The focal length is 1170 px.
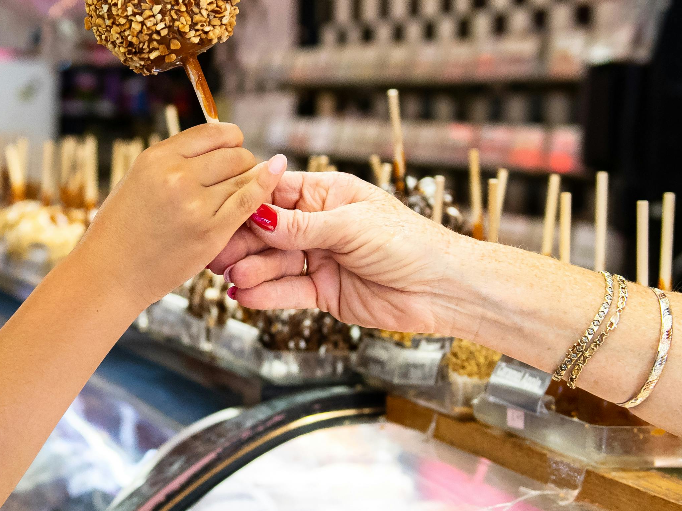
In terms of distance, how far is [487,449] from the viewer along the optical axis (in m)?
1.57

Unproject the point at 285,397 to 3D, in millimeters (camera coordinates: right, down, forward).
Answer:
(-83, 211, 1728)

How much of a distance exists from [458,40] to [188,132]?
587cm

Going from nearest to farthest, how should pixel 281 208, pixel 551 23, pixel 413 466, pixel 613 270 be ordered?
pixel 281 208
pixel 413 466
pixel 613 270
pixel 551 23

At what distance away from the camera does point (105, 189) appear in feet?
18.0

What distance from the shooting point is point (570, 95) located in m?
6.04

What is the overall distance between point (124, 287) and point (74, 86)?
926 cm

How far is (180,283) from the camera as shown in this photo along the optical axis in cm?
96

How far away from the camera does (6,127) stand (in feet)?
29.6

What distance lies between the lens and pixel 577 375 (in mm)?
1295

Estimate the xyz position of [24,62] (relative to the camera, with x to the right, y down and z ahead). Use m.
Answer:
(-2.51, -1.54, 9.09)

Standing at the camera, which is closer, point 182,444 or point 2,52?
point 182,444

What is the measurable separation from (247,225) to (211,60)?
308 inches

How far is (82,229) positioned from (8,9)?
6.30ft

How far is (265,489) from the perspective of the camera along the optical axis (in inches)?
63.2

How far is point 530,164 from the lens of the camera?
5235mm

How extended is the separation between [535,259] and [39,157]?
4846 mm

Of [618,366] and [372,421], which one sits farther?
[372,421]

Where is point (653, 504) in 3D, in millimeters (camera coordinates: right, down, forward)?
(344, 279, 1345)

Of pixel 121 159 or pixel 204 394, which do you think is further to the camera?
pixel 121 159

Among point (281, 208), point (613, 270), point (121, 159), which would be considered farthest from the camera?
point (613, 270)

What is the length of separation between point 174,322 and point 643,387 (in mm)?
1049

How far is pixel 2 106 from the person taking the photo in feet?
29.6
